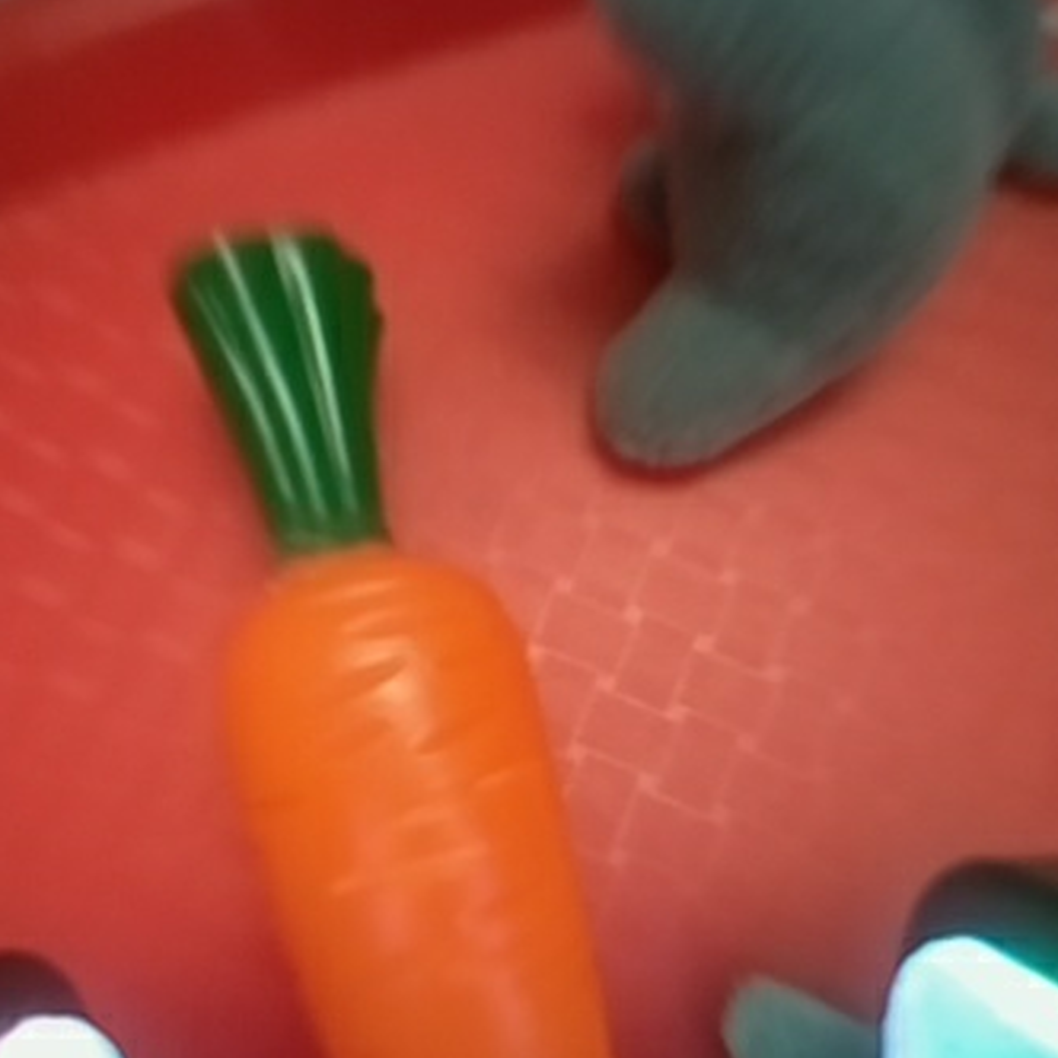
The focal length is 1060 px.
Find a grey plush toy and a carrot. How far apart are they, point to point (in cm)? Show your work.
Grey plush toy: pixel (836, 33), depth ≈ 8.6 cm
Carrot: pixel (390, 744), depth ≈ 9.4 cm
Gap across the image ≈ 7.1 cm
Depth gap = 9.4 - 8.6 = 0.8 cm
Total distance = sqrt(gap across the image^2 + depth gap^2) = sqrt(7.1^2 + 0.8^2) = 7.1 cm
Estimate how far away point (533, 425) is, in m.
0.12
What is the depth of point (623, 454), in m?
0.12
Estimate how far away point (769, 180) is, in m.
0.09
